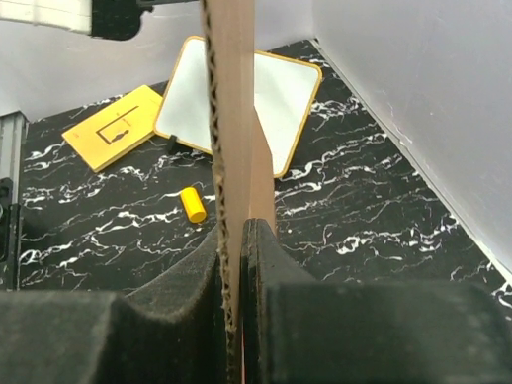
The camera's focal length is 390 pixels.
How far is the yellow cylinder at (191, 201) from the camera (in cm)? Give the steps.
Physical span ~ 6.4 cm
Opposite edges: (186, 188), (199, 221)
Span in pixels = sqrt((199 - 186)**2 + (221 - 188)**2) = 35 px
Distance = focal length * physical span / span in pixels = 390 * 6.4 / 35 = 71.3 cm
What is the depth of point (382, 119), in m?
0.778
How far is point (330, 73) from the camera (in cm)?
88.9
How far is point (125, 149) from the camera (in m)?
0.783
